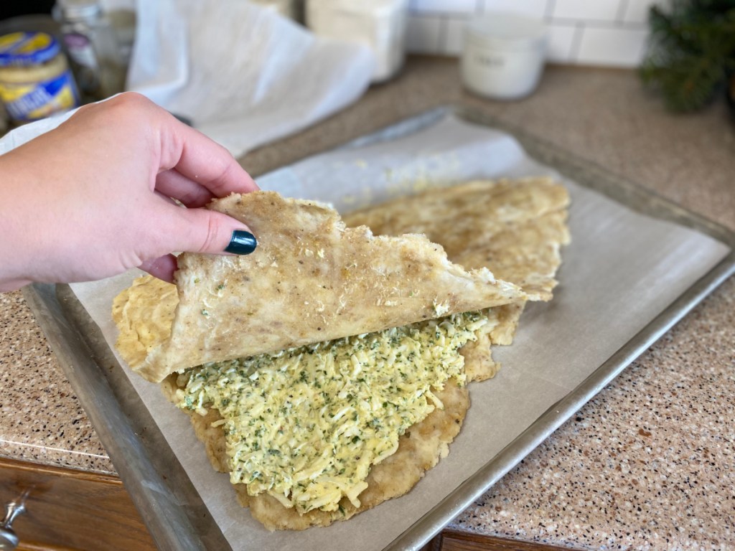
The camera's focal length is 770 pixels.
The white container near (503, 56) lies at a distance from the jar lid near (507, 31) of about 3.0cm.
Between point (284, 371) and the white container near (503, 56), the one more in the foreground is point (284, 371).
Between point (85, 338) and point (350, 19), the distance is 53.7cm.
